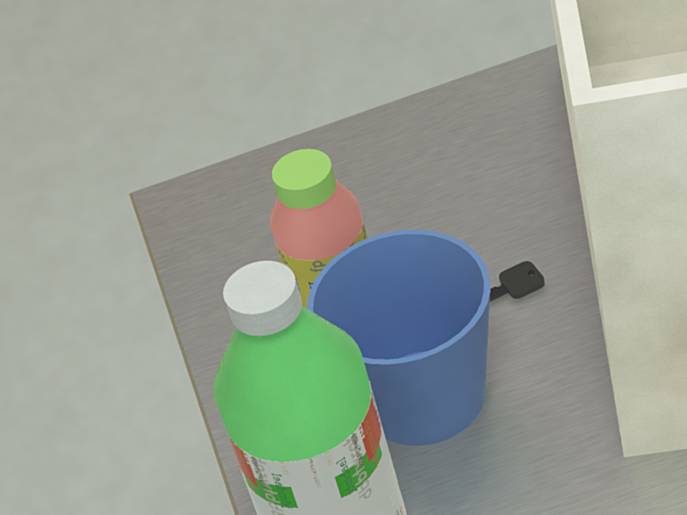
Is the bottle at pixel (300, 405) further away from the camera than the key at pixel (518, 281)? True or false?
false
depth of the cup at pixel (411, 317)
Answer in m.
0.94 m
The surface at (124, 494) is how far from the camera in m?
2.04 m
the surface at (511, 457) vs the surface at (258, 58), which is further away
the surface at (258, 58)
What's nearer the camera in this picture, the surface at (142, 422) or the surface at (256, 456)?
the surface at (256, 456)
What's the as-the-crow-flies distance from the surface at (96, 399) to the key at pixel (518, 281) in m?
1.24 m
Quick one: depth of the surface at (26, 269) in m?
2.33 m
